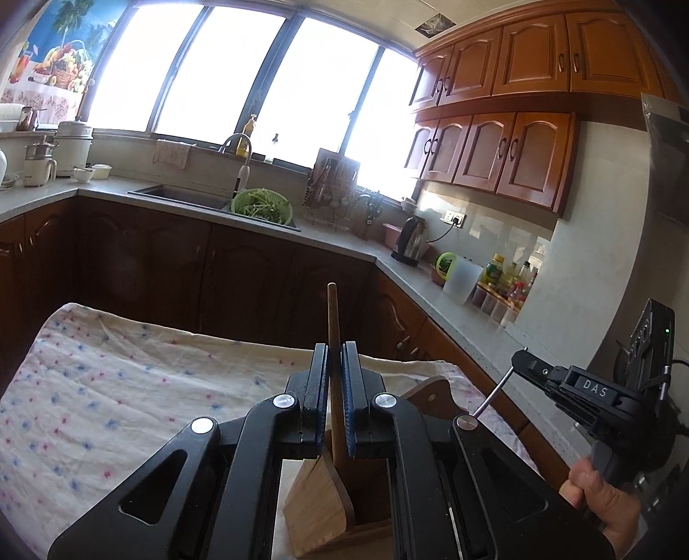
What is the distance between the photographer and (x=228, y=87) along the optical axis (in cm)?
128.3

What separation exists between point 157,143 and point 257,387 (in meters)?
1.537

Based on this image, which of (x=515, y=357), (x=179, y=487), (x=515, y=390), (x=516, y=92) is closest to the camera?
(x=179, y=487)

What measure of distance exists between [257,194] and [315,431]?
1317mm

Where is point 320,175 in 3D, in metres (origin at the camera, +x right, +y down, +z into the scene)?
(-0.057, -0.566, 1.322)

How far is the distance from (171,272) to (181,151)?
75.9 cm

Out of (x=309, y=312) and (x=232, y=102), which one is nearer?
(x=309, y=312)

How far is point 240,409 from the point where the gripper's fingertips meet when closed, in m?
0.223

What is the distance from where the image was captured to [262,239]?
101.6cm

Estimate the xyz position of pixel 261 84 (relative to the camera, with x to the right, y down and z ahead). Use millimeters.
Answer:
(-451, -1270, 1316)

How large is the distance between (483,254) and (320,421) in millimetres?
1402

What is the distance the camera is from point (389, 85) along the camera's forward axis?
1504 mm

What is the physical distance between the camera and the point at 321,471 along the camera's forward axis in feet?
0.427

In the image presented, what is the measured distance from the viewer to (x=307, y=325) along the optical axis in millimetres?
1220

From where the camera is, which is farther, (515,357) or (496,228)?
(496,228)

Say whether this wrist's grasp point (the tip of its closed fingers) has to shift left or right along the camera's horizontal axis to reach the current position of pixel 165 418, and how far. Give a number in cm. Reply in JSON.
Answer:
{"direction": "left", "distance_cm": 18.3}

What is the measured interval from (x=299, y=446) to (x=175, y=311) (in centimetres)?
118.7

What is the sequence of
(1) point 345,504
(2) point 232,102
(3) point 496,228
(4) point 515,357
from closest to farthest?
(1) point 345,504, (4) point 515,357, (3) point 496,228, (2) point 232,102

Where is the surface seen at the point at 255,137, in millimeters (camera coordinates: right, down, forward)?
(-457, -871, 1378)

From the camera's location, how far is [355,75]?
4.699 feet

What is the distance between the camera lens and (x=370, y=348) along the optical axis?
1047 mm

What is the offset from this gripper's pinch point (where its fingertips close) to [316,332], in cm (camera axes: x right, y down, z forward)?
(-7.0, 20.2, 111.8)

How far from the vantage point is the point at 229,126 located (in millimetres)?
1399

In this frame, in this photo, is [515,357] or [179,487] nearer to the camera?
[179,487]

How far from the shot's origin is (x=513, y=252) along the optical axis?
104.0cm

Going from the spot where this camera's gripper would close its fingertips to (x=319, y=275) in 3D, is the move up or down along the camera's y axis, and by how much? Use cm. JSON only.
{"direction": "up", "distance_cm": 6.8}

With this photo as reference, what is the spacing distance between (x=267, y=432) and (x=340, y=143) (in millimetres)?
1825
